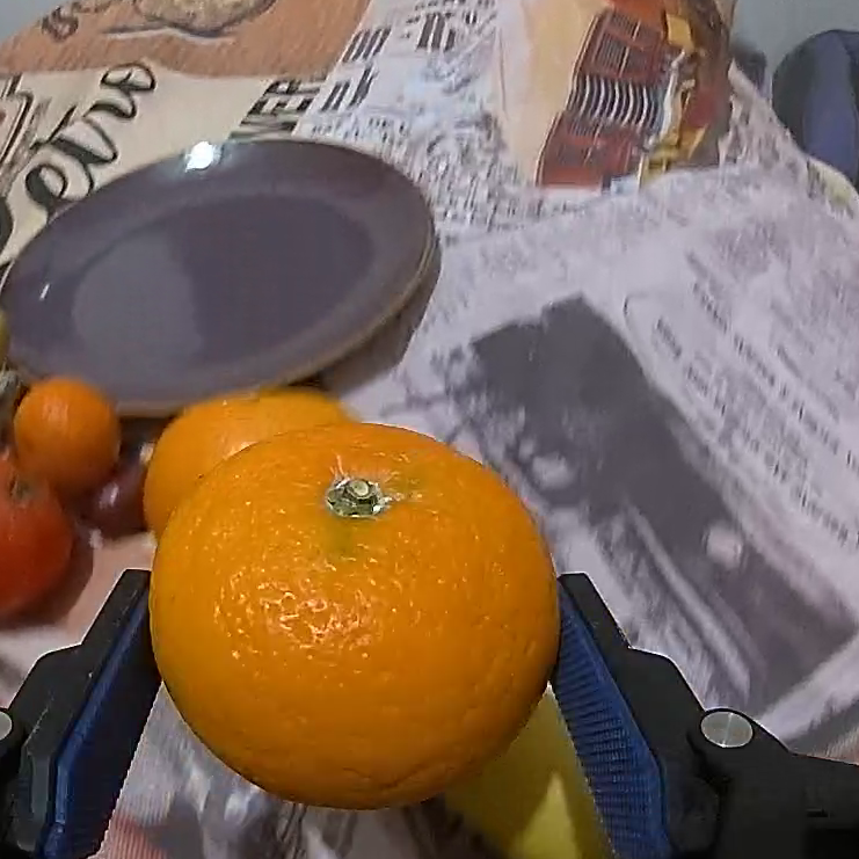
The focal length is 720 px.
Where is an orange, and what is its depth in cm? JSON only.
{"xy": [355, 594], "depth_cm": 8.7}
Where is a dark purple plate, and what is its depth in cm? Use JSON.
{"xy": [239, 263], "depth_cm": 31.3}
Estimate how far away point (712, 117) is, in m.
0.382
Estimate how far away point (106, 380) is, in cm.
26.3
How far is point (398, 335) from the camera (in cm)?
27.5
